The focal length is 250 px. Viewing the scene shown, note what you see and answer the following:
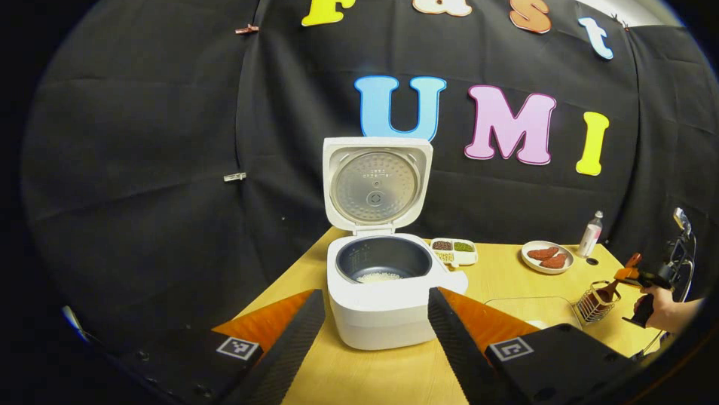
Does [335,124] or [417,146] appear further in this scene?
[335,124]

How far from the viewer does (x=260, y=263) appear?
3.713 ft

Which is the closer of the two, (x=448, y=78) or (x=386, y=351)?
(x=386, y=351)

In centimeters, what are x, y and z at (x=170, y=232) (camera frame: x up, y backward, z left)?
(-14.1, -66.9, 68.5)

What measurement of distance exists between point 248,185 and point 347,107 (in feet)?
1.88

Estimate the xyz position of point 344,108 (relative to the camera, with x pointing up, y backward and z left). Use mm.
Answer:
(392, -831, 62)

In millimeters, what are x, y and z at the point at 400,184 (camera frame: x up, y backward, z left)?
(46, -544, -94)

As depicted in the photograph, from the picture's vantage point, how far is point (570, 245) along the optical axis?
74.2 centimetres

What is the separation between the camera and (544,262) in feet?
1.95

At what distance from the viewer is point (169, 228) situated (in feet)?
2.19

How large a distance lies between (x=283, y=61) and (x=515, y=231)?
1232mm

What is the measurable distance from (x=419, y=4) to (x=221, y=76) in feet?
2.76

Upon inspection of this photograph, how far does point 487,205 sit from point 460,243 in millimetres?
197

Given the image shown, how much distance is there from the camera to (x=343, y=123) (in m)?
0.85

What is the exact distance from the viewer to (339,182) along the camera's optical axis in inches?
20.76

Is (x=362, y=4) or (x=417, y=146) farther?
(x=362, y=4)

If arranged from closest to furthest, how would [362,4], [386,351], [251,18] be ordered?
[386,351]
[362,4]
[251,18]

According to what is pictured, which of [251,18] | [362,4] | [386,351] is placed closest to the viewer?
[386,351]

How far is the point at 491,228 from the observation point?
2.782 ft

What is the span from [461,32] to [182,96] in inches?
41.17

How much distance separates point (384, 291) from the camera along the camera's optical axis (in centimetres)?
35.8

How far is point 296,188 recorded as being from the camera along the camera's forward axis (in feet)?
3.32

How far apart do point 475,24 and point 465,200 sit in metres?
0.78
